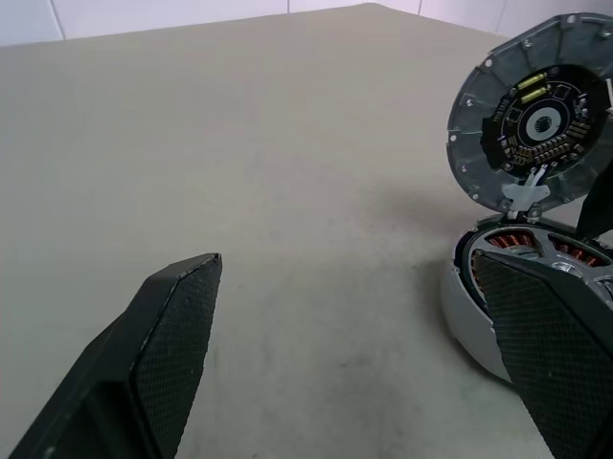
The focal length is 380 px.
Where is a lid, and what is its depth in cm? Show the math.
Pixel: (531, 124)
Edges: (530, 30), (530, 216)
Size in the image = 216 - 30 = 186 px
Physical size ≈ 8.5 cm
Distance from the camera = focal length · physical size / size in the image = 380 · 8.5 / 186 = 17.4 cm
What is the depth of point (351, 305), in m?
0.177
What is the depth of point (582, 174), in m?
0.181
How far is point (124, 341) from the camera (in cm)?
6.2
